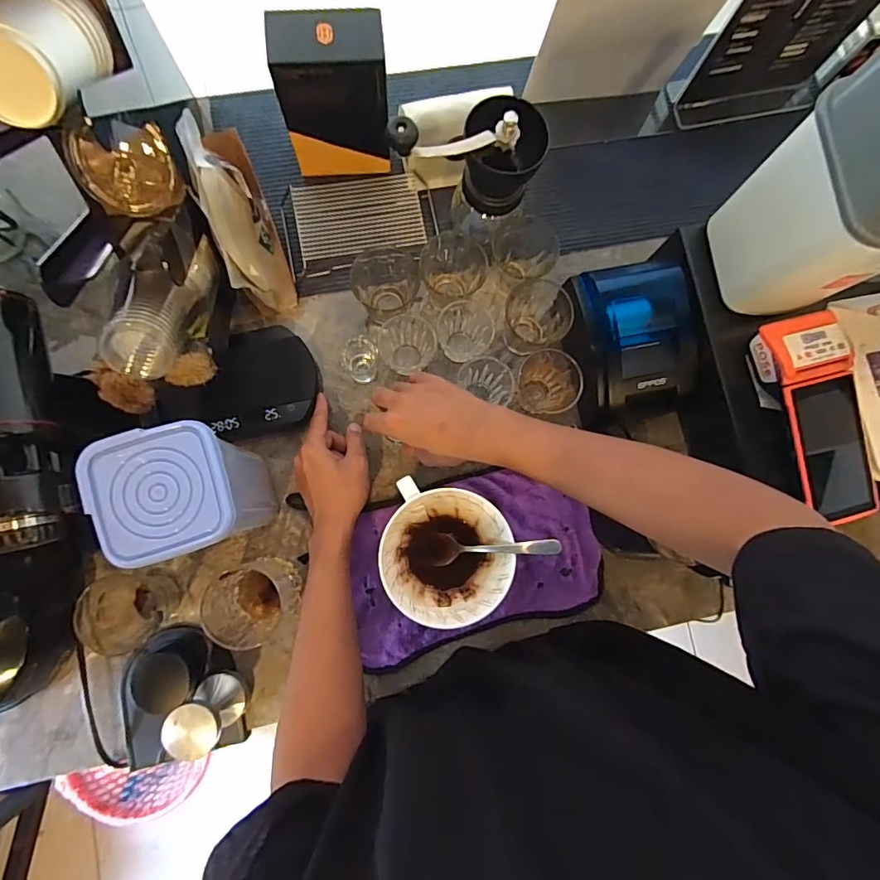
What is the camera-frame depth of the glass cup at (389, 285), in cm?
57.9
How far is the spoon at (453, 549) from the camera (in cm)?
42.1
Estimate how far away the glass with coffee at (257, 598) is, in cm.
52.3
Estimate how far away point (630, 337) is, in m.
0.522
